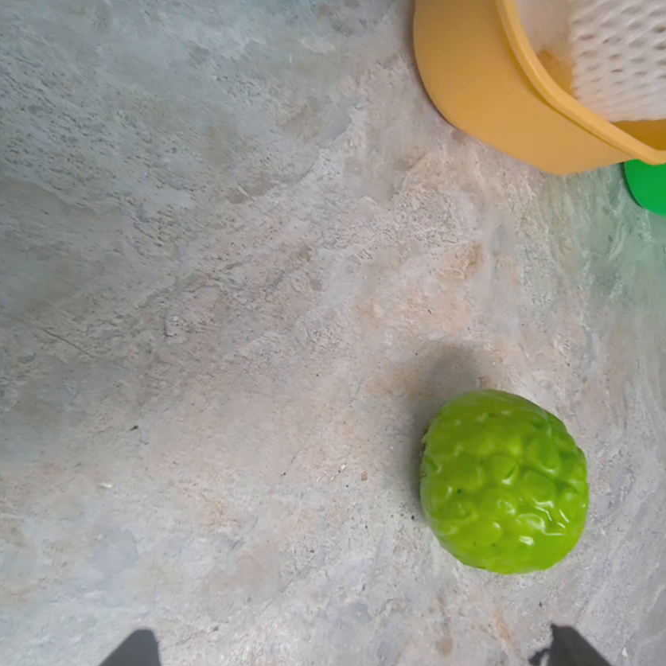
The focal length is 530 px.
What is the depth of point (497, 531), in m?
0.205
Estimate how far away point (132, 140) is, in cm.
18.1
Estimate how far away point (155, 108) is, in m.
0.185
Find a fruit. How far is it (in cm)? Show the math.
Pixel: (504, 465)
Endpoints: (420, 481), (586, 481)
Size in pixels = 586 − 420 = 166 px
Actual size ≈ 6.6 cm
Distance = focal length × actual size / size in pixels = 530 × 6.6 / 166 = 21.1 cm
